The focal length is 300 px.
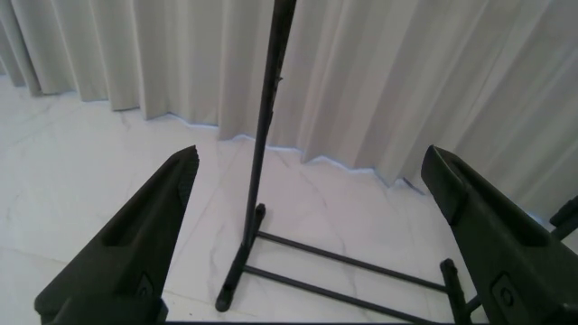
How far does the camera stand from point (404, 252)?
108.9 centimetres

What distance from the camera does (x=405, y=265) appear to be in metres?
1.04

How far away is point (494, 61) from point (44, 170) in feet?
5.47

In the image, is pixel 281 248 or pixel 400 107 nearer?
pixel 281 248

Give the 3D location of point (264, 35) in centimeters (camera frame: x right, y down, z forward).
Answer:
(-9.3, -50.7, 114.5)

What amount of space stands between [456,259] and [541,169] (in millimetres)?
568

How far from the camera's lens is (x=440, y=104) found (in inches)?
45.45

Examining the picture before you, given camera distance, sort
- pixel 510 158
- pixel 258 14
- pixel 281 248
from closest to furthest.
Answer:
pixel 281 248 → pixel 258 14 → pixel 510 158

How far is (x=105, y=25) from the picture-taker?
1.19 metres

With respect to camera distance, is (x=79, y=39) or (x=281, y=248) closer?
(x=281, y=248)

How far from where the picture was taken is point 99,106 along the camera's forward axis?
140.3 centimetres

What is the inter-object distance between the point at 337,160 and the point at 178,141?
2.443 ft

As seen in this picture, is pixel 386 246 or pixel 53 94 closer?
pixel 386 246

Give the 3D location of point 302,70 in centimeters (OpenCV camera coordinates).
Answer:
(5.8, -38.3, 119.4)

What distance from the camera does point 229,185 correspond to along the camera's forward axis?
1.18 m

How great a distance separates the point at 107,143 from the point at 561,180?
6.297ft

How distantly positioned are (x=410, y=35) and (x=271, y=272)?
95.3 cm

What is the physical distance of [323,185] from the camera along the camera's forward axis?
4.246 feet

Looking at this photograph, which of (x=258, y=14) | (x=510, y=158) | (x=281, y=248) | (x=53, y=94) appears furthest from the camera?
(x=53, y=94)

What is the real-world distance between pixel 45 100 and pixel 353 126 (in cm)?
143.5

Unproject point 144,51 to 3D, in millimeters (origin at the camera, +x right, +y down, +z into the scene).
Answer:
(-604, -478, 1227)

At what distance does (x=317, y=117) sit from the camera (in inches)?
49.61

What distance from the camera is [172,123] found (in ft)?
4.64
